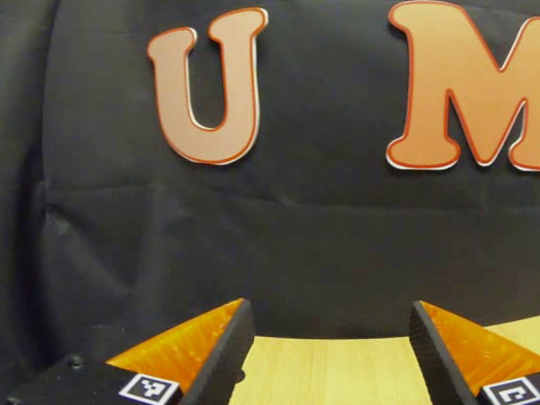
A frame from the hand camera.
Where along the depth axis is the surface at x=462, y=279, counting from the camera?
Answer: 51.8 cm
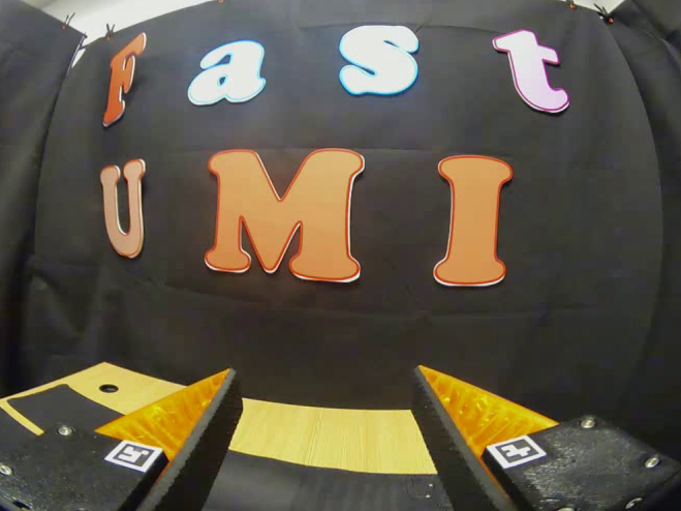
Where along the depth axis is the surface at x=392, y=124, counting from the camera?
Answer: 20.2 cm
